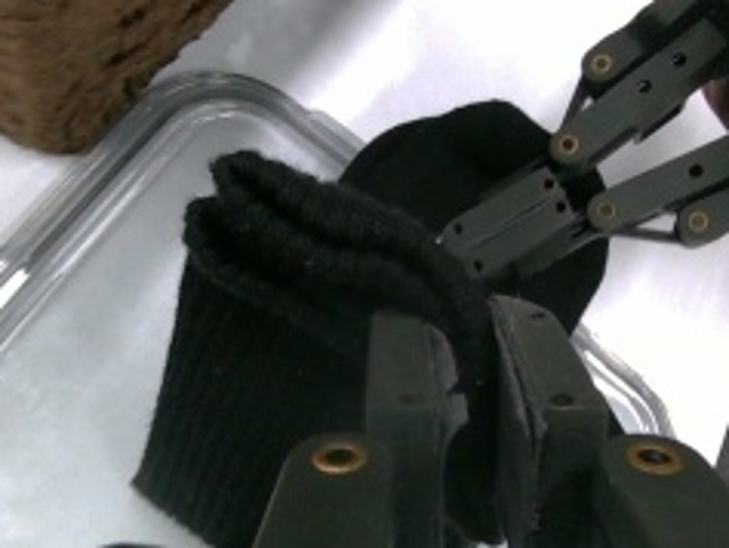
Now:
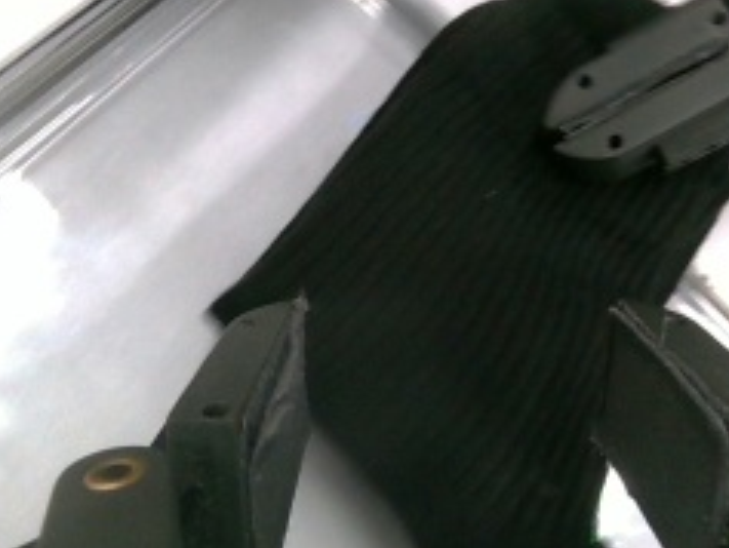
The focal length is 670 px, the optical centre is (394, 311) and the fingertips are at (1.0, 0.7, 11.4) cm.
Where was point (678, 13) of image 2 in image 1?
[519, 180]
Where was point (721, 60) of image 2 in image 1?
[548, 208]
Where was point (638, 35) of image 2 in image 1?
[494, 193]
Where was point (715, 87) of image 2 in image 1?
[545, 226]
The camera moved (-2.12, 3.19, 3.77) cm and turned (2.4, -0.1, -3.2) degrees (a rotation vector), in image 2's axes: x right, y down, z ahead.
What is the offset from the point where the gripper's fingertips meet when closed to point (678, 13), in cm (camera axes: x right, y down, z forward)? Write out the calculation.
In image 1: (519, 180)
Lens distortion: small
Without the rotation = (519, 180) rotated by (-2.4, 0.1, 3.2) degrees = (526, 216)
Shift in y = 216 - 13 = 203 px
Pixels from centre = 216 - 311 = -95 px
Depth = (focal length * move down - pixels from centre * move ahead) / shift = (670 * 3.19 - (-95) * 3.77) / 203 = (2137.3 - (-358.15)) / 203 = 2495.45 / 203 = 12.3 cm
Right of the camera = (x - centre x) * depth / focal length = (678 - 394) * 12.3 / 670 = 5.2 cm
Down from the camera = (y - centre y) * depth / focal length = (13 - 311) * 12.3 / 670 = -5.5 cm
Offset = (right, down, depth) - fingertips = (5.2, -5.5, 12.3) - (1.0, 0.7, 11.4) = (4.2, -6.2, 0.9) cm
Is that point where the fingertips would close? no
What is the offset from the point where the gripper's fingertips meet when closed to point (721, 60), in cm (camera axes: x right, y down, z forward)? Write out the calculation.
In image 1: (548, 208)
Lens distortion: small
Without the rotation = (548, 208) rotated by (-2.4, 0.1, 3.2) degrees = (553, 245)
Shift in y = 245 - 60 = 185 px
Pixels from centre = 245 - 311 = -66 px
Depth = (focal length * move down - pixels from centre * move ahead) / shift = (670 * 3.19 - (-66) * 3.77) / 185 = (2137.3 - (-248.82)) / 185 = 2386.12 / 185 = 12.9 cm
Right of the camera = (x - centre x) * depth / focal length = (721 - 394) * 12.9 / 670 = 6.3 cm
Down from the camera = (y - centre y) * depth / focal length = (60 - 311) * 12.9 / 670 = -4.8 cm
Offset = (right, down, depth) - fingertips = (6.3, -4.8, 12.9) - (1.0, 0.7, 11.4) = (5.3, -5.5, 1.5) cm
Is that point where the fingertips would close? no
